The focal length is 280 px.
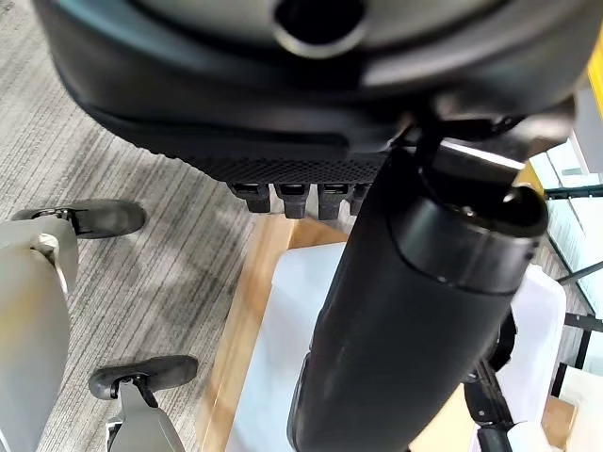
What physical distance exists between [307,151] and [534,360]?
56.0cm

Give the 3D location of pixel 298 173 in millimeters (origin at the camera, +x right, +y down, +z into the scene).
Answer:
(-5, -20, 91)

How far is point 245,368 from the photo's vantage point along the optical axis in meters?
0.493

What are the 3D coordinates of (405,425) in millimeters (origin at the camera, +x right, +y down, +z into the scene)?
(20, 41, 63)

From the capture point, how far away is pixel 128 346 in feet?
1.724

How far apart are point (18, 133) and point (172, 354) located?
17.70 inches

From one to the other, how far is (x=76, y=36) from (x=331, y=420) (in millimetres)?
86

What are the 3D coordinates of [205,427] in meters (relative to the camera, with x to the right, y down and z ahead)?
(-0.210, 0.365, 0.552)

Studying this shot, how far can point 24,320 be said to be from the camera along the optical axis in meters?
0.159

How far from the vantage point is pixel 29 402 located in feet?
0.473

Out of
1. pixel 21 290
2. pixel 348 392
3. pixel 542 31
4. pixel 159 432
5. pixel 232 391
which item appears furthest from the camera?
pixel 232 391

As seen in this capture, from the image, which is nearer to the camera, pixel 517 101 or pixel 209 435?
pixel 517 101

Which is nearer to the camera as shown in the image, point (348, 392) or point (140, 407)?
point (348, 392)

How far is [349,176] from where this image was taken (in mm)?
93

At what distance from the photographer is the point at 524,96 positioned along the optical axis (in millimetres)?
45

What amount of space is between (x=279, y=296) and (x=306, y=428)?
386 millimetres

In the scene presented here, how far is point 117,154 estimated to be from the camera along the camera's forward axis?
1.614 ft

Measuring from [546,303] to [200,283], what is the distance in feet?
1.969

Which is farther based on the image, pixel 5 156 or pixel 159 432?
pixel 5 156

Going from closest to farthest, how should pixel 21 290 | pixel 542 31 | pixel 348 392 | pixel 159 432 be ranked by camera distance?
pixel 542 31
pixel 348 392
pixel 21 290
pixel 159 432

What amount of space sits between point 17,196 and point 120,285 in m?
0.204

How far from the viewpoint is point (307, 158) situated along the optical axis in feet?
0.208

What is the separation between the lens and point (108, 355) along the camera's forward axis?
51.1cm
